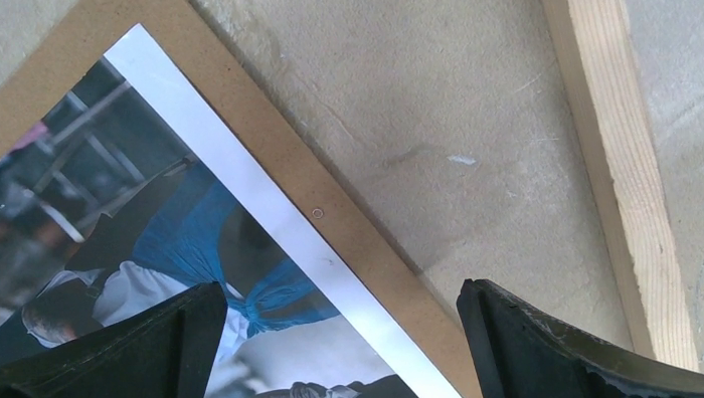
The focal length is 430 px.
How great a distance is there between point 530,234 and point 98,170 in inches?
6.41

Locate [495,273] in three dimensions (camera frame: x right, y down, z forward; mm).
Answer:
(57, 30, 169)

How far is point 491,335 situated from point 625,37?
0.295ft

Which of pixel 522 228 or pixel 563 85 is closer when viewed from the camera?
pixel 563 85

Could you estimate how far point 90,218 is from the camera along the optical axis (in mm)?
169

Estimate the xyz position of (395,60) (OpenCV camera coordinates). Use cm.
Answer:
(1.4, -4.5, 14.3)

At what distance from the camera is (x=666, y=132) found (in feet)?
0.471

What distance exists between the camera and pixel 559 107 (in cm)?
14.4

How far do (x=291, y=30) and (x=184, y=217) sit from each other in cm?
7.9

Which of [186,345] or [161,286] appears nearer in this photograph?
[186,345]

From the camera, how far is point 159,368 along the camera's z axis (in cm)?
10.1

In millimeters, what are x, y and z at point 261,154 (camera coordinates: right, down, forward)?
(-32, -16, 155)

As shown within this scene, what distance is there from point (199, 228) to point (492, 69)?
12.0 centimetres

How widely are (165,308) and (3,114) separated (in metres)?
0.105

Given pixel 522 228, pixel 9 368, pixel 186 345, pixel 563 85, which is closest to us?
pixel 9 368

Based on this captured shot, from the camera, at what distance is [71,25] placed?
0.145 m

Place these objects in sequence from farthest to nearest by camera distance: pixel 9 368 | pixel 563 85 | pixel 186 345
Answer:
pixel 563 85, pixel 186 345, pixel 9 368

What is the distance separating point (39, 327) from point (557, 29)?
0.236 meters

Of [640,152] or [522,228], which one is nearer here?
[640,152]

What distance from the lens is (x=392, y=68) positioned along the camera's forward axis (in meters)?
0.144

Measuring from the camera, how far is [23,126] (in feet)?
0.518

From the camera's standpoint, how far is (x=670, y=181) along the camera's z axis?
150 millimetres

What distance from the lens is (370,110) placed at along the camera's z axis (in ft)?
0.489
